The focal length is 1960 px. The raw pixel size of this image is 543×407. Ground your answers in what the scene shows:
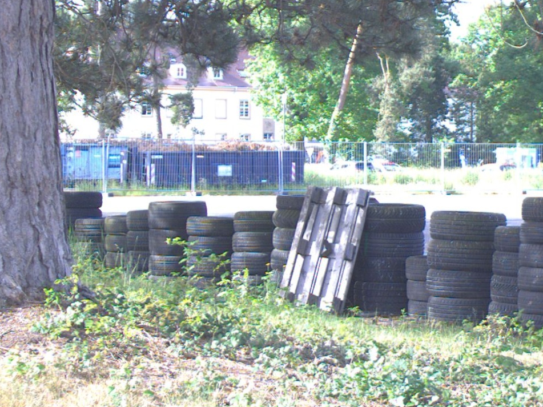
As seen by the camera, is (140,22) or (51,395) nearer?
(51,395)

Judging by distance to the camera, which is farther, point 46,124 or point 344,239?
point 344,239

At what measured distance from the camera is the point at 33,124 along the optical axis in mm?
11004

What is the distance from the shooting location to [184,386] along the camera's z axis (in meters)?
9.73

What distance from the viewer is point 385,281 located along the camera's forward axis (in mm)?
17839

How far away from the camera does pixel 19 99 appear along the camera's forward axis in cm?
1096

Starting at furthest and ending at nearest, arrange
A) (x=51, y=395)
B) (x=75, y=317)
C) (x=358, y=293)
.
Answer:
(x=358, y=293) > (x=75, y=317) > (x=51, y=395)

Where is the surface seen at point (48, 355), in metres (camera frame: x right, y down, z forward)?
(-1.17, 0.79, 10.26)

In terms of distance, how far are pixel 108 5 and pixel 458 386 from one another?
840cm

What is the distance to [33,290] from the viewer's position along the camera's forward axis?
35.8 feet

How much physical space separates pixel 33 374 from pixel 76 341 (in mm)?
830

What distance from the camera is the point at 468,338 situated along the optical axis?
45.8 ft

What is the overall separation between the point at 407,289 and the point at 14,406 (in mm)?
9109

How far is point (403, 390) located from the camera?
31.0 feet

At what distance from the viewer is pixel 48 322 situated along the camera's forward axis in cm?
1065

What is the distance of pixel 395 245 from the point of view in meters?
17.8

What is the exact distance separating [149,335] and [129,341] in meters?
0.18

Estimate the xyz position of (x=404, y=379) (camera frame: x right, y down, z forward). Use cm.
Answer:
(71, 93, 1042)

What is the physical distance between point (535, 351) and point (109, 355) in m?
4.31

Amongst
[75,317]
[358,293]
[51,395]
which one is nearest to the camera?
[51,395]

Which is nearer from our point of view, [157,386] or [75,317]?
[157,386]

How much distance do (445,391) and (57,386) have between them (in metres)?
1.87

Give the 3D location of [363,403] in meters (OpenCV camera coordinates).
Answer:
(0.44, 0.94, 9.24)
